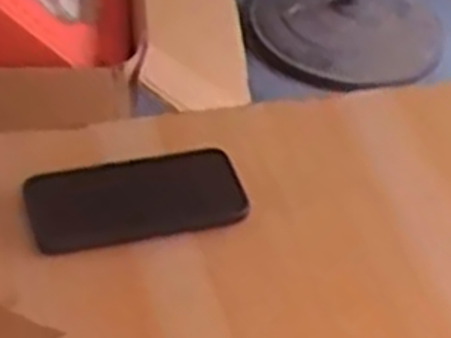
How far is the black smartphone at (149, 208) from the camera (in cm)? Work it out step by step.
Opposite edges: (28, 219), (241, 183)
True size across the view ~ 15.1 cm
Size in the image = sqrt((241 - 28)**2 + (219 - 183)**2) = 216 px
Focal length ~ 1050 px
Distance from the camera = focal length * true size / size in the image = 1050 * 15.1 / 216 = 73.4 cm
